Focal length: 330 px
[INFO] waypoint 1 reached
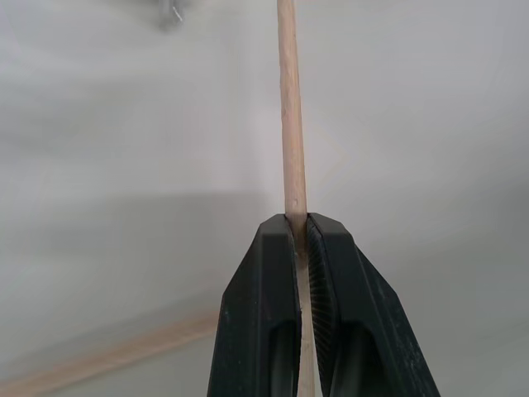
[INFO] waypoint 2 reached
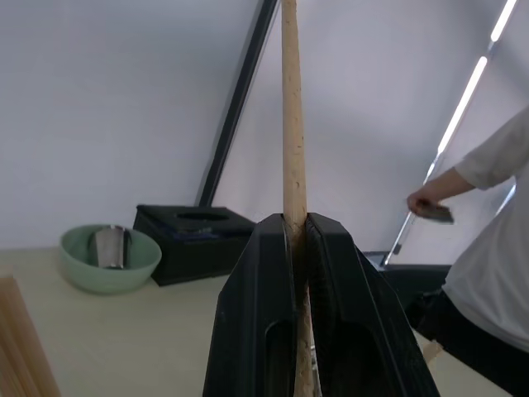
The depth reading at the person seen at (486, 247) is 856 millimetres.
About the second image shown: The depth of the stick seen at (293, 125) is 101 millimetres.
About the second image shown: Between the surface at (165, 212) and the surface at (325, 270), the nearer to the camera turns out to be the surface at (325, 270).
